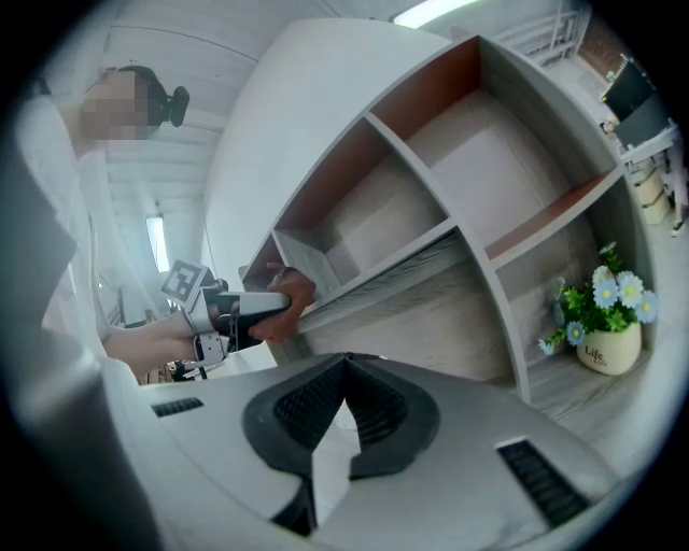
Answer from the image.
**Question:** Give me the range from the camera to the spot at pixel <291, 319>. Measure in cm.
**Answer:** 24 cm

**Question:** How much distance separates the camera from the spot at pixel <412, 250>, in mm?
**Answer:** 195 mm

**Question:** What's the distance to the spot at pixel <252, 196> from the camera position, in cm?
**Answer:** 68 cm

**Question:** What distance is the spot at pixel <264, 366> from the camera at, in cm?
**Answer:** 100 cm

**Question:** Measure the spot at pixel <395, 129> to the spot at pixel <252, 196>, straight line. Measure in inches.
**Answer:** 28 in

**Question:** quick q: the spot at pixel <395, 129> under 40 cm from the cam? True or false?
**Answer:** True

